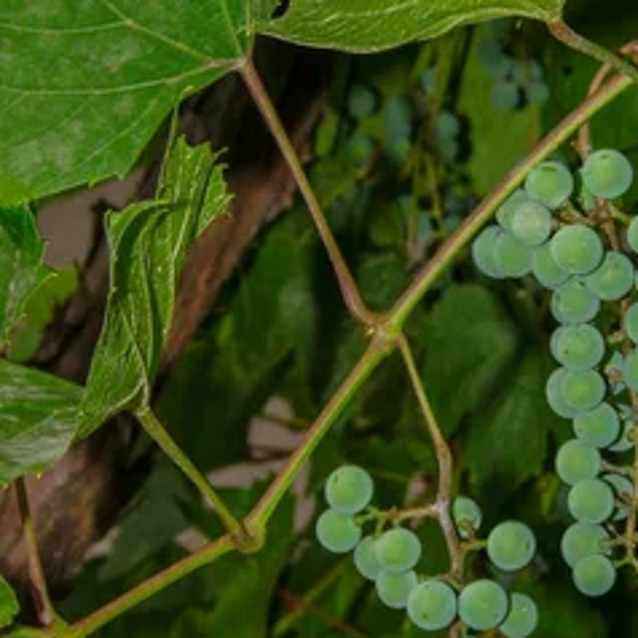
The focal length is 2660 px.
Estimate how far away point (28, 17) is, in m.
0.64
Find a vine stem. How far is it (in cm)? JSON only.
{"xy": [306, 191], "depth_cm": 63.9}
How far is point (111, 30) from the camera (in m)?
0.65
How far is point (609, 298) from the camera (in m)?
0.65
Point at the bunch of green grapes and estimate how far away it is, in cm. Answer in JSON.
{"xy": [615, 360], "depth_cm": 68.7}
